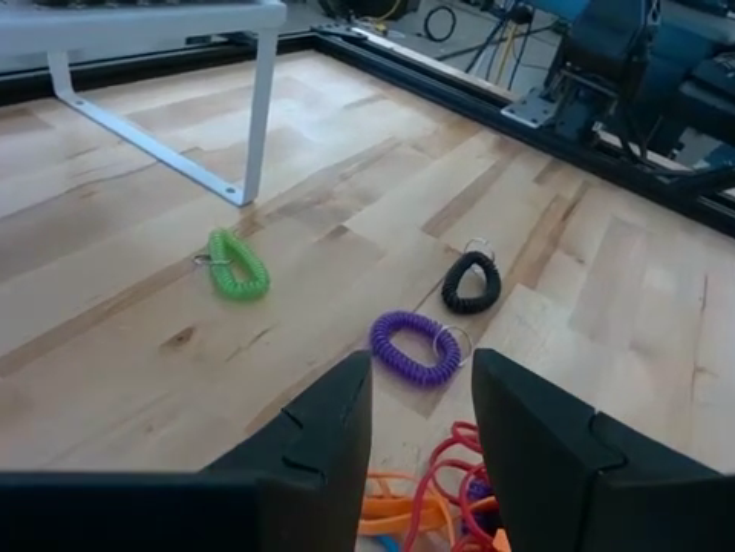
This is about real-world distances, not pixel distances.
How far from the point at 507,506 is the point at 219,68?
583mm

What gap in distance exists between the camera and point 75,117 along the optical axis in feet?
1.34

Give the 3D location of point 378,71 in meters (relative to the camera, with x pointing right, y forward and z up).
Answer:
(0.016, 0.664, 0.273)

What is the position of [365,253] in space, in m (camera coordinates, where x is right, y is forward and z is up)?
(-0.001, 0.354, 0.016)

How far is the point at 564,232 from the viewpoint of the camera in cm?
44.5

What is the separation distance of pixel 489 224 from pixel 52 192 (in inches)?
12.81

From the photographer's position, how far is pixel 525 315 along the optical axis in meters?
0.34

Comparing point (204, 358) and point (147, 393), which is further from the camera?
point (204, 358)

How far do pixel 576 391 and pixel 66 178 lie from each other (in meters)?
0.36

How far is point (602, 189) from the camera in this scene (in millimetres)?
538

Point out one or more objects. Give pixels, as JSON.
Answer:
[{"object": "purple ring", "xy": [414, 345]}]

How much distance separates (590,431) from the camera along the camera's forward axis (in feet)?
0.22

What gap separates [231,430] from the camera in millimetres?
227

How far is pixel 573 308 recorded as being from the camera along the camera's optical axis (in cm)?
35.8

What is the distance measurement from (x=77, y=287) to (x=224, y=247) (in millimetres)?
82

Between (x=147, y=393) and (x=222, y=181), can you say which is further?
(x=222, y=181)

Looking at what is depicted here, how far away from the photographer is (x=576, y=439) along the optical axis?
65 millimetres

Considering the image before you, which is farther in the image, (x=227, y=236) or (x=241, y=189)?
(x=241, y=189)
